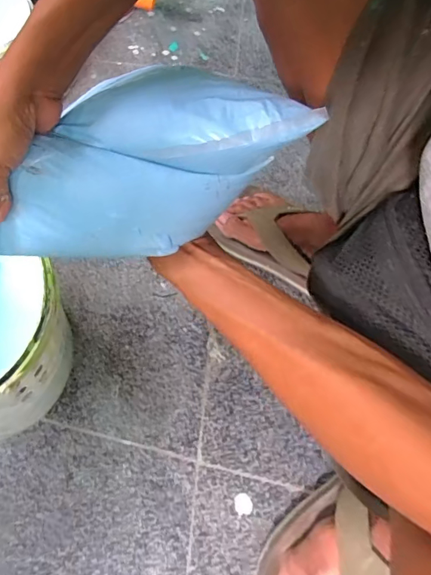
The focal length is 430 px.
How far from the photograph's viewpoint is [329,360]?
0.291 metres

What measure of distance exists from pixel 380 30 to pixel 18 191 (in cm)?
29.7

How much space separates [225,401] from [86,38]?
418mm

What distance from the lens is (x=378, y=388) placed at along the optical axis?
280 mm

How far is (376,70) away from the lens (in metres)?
0.333

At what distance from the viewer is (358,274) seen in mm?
333

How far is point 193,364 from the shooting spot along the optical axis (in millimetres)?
545

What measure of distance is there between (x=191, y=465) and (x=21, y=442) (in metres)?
0.181

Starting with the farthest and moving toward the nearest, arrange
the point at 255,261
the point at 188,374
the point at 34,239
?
1. the point at 255,261
2. the point at 188,374
3. the point at 34,239

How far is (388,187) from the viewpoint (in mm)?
377

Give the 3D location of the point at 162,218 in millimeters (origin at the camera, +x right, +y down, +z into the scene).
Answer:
(-41, -54, 312)

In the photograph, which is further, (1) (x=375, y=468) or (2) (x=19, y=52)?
(1) (x=375, y=468)

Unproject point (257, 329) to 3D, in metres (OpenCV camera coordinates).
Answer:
(0.022, 0.020, 0.313)

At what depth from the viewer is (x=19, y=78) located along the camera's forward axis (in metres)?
0.218

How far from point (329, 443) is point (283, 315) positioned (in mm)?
73

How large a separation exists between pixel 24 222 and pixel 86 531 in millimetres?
325

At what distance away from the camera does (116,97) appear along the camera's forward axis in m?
0.282

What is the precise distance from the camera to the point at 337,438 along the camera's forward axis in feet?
0.929

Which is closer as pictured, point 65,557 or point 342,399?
point 342,399

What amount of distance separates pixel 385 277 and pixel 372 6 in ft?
0.643

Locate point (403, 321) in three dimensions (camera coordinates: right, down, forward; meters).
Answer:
(0.111, 0.011, 0.320)

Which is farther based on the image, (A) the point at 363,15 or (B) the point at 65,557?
(B) the point at 65,557

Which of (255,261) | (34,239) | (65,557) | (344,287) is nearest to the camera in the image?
(34,239)
